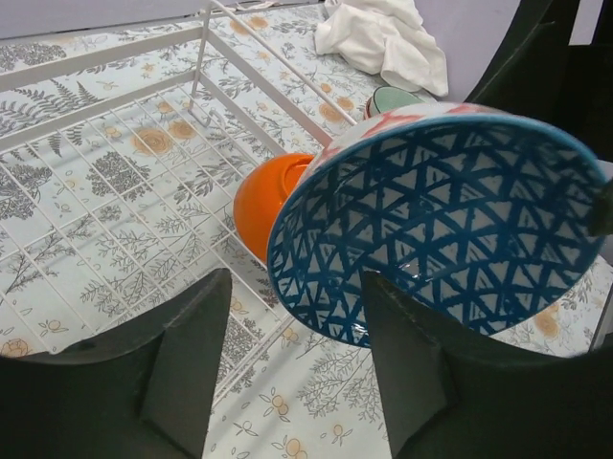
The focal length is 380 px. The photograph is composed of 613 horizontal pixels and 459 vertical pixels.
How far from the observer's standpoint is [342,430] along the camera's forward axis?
321mm

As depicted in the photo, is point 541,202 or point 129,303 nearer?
point 541,202

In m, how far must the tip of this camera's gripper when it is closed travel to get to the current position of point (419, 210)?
0.061

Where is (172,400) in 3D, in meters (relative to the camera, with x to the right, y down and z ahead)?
(-0.028, 0.038, 0.084)

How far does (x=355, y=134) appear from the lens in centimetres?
11.7

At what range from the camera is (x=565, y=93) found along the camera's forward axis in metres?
0.183

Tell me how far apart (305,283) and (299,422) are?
203 mm

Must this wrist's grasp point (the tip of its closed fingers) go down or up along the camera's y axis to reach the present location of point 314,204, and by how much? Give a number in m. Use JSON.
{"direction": "up", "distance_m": 0.030}

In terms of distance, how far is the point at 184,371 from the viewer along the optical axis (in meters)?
0.091

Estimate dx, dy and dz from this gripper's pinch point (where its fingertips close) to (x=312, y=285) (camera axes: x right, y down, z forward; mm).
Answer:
(7, 5, 16)

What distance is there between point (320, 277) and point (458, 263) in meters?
0.061

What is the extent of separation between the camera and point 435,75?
2.203 feet

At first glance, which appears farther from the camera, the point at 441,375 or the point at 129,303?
the point at 129,303

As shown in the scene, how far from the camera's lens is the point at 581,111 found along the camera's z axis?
0.179 meters

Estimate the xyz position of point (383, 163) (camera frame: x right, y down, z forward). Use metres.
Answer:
(0.034, -0.028, 0.152)

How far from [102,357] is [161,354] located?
0.015 metres

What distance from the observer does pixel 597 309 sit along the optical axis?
0.534m

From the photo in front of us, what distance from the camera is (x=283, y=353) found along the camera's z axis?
0.338 meters

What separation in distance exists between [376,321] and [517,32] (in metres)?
0.150

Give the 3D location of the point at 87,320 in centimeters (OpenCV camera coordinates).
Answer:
(-16.8, 7.0, 29.5)

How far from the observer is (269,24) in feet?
2.015

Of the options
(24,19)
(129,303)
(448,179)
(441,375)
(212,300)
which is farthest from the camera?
(24,19)

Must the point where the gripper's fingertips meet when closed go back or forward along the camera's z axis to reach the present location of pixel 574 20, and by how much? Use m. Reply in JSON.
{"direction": "forward", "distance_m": 0.020}

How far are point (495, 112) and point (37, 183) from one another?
37.7cm

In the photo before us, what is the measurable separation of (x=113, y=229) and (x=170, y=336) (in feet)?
0.971

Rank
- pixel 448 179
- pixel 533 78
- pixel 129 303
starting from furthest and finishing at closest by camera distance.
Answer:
pixel 129 303
pixel 533 78
pixel 448 179
